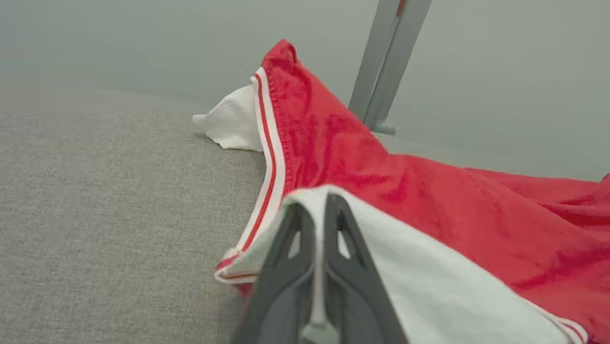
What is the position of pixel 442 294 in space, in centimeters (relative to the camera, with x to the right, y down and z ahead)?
(4.7, 4.2, 13.4)

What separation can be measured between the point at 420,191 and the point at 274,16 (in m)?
0.438

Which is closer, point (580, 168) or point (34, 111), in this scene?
point (34, 111)

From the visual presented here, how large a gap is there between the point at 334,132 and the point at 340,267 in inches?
8.76

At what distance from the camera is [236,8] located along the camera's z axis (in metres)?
0.615

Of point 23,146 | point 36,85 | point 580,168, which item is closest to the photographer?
point 23,146

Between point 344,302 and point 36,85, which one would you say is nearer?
point 344,302

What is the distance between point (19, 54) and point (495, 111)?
81.9cm

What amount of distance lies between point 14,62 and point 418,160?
0.680 metres

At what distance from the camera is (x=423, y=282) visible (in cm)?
13.3

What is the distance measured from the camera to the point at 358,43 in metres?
0.651

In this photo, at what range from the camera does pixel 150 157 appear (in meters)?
0.295

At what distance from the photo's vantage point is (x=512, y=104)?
2.360 feet

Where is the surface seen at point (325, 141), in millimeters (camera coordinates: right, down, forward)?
(15, -22, 290)

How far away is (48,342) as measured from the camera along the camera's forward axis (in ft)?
0.574

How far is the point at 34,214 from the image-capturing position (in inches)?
9.08

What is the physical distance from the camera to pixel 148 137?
0.319 meters
